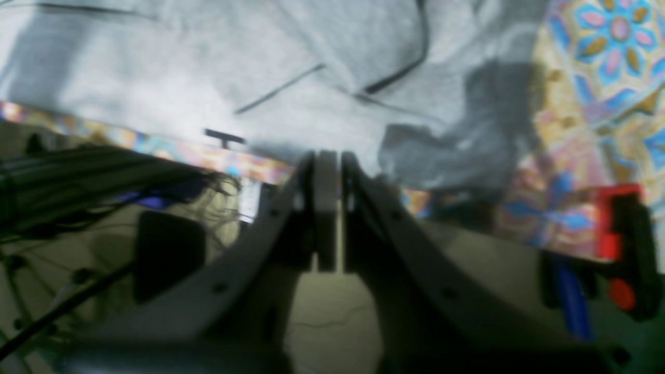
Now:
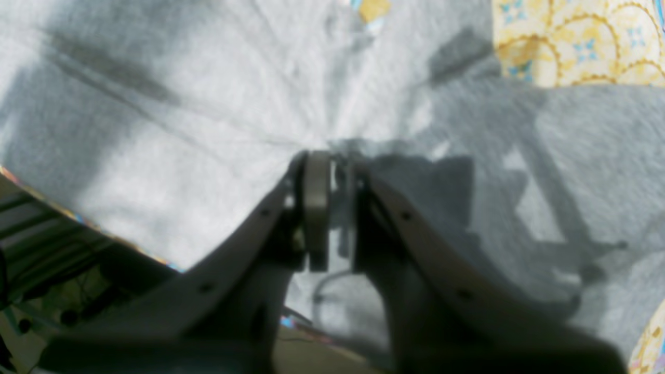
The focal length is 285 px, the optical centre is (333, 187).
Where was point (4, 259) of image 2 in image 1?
[14, 187]
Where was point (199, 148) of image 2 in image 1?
[130, 28]
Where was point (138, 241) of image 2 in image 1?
[106, 122]
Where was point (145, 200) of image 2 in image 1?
[103, 84]
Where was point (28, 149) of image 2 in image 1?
[18, 73]
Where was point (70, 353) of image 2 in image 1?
on the gripper
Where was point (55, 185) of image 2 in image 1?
[40, 96]
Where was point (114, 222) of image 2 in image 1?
[86, 113]
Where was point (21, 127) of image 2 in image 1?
[10, 57]
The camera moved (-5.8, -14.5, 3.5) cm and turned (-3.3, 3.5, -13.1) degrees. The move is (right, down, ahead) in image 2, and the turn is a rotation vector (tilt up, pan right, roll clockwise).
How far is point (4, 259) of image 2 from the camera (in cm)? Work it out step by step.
In image 1: (14, 187)
Lens distortion: too large to triangulate
Depth ~ 21.4 cm
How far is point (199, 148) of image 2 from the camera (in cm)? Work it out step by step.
In image 1: (130, 28)
Lens distortion: small
Corrected for the turn = (130, 28) rotated by (3.3, -3.5, 13.1) degrees = (141, -50)
Shift in y = -50 - 148 = -198 px
Pixels from centre = -50 - 187 = -237 px
Depth = (focal length * move down - pixels from centre * move ahead) / shift = (285 * (-14.5) - (-237) * 3.5) / (-198) = (-4132.5 - (-829.5)) / (-198) = -3303 / (-198) = 16.7 cm
